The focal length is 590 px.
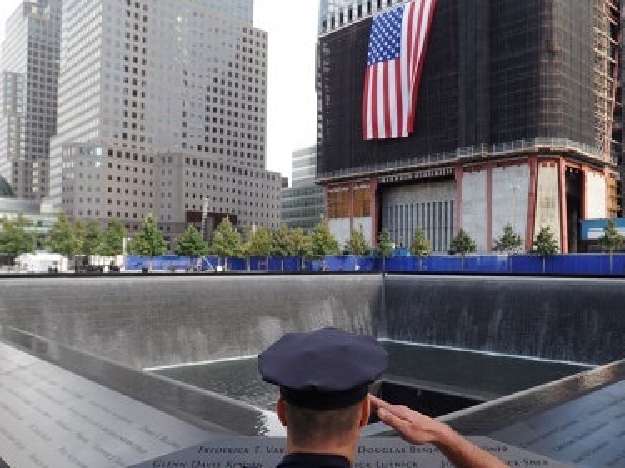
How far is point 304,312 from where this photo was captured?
32.3 m

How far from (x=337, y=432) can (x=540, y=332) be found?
93.3 feet

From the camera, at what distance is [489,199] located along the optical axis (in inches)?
3029

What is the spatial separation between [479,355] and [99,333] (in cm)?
1765

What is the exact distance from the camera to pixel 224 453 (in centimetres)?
309

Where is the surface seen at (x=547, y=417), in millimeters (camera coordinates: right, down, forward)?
(1491, 1166, 3587)

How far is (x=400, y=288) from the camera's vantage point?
117 ft

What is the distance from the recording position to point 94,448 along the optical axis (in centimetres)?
344

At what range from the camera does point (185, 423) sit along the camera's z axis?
3839 mm

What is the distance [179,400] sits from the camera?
14.7 feet

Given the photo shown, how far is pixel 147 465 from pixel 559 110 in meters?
77.4

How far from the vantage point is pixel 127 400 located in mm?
4515

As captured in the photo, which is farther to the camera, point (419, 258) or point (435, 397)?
point (419, 258)

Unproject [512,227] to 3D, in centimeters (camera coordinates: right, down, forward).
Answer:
(2519, -84, 7210)

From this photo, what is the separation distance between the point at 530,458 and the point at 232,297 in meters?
27.5

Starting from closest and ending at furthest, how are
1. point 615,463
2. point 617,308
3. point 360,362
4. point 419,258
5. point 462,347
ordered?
point 360,362, point 615,463, point 617,308, point 462,347, point 419,258

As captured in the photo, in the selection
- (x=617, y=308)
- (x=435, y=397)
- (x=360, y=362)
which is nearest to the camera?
(x=360, y=362)

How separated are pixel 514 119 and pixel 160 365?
62.7 metres

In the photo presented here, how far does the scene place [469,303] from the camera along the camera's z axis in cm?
3110

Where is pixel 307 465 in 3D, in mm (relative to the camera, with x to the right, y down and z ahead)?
(-12, 645, 1635)

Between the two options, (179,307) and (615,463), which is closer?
(615,463)

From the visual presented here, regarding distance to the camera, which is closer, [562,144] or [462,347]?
[462,347]

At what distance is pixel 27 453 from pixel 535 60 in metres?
79.2
